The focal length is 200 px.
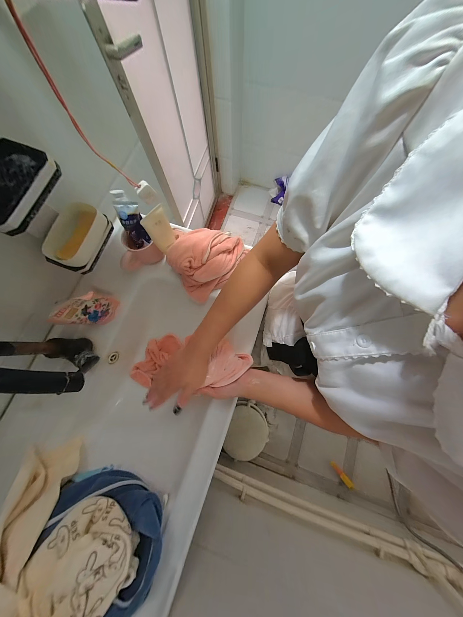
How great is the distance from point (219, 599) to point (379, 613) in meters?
0.453

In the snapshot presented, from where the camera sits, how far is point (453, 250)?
0.404ft

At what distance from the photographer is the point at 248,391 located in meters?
0.368

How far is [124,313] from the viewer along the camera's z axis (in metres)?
0.552

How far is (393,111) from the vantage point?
127 millimetres

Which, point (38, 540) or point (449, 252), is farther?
point (38, 540)

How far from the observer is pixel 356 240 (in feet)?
0.491

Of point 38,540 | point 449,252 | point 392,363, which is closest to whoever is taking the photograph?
point 449,252

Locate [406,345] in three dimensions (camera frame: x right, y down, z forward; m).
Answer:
(0.149, 0.032, 0.168)

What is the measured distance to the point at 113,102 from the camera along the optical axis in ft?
1.479

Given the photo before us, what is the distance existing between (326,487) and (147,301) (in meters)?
1.259

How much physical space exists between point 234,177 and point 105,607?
5.597 feet

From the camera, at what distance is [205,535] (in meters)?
0.568

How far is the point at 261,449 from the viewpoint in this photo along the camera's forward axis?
98.4 cm

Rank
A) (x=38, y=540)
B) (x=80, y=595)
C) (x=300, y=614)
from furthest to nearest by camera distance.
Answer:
(x=300, y=614) → (x=38, y=540) → (x=80, y=595)

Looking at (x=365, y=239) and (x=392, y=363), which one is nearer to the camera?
(x=365, y=239)

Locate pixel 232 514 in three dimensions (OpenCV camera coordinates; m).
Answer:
(0.003, 0.701, 0.671)

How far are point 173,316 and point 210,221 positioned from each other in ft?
3.288

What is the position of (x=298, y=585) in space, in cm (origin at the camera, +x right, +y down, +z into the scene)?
(18.1, 74.9, 53.2)

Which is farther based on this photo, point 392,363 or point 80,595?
point 80,595

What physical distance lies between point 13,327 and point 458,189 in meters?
0.655

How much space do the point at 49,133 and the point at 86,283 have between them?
0.290 m

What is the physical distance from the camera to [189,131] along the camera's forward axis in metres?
0.983
